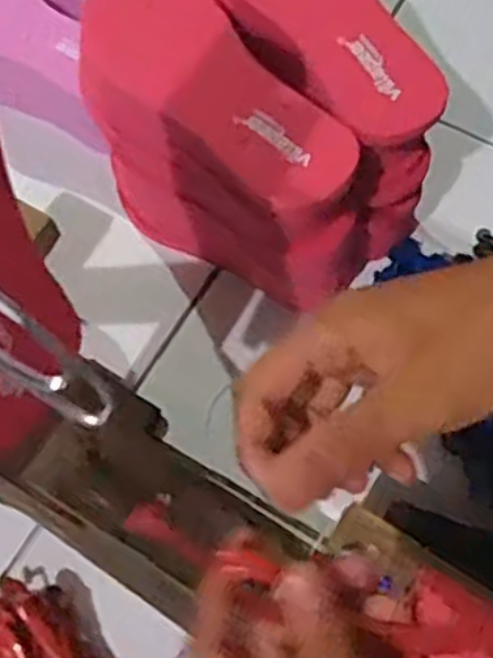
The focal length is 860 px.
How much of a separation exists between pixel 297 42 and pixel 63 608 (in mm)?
435

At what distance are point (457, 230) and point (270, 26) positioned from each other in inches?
10.76

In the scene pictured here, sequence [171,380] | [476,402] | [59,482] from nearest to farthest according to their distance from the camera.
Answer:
[476,402], [59,482], [171,380]

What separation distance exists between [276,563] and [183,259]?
1.570ft

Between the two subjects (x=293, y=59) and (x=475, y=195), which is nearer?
(x=293, y=59)

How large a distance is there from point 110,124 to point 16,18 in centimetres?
20.5

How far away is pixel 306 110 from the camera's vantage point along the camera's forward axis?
1.819 feet

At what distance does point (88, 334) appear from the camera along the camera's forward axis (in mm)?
748

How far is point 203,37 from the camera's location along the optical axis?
581 millimetres

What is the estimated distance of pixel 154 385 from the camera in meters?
0.73

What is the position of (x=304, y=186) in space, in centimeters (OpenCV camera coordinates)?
(3.6, -8.9, 52.9)

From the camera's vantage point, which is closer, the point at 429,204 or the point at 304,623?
the point at 304,623

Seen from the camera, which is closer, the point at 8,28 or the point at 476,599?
the point at 476,599

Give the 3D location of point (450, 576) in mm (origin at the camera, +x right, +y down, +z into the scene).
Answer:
(133, 160, 571)

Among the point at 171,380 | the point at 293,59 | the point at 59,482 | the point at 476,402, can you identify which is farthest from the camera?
the point at 171,380

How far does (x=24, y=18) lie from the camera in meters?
0.76

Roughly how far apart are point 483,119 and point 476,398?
0.58 metres

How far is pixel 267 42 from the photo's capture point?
580 mm

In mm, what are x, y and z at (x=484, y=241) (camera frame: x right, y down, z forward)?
(209, -77, 745)

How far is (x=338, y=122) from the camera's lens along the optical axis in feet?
1.79

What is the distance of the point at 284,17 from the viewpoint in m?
0.58

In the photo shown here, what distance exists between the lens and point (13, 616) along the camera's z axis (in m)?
0.61

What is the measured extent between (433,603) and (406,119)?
0.31 meters
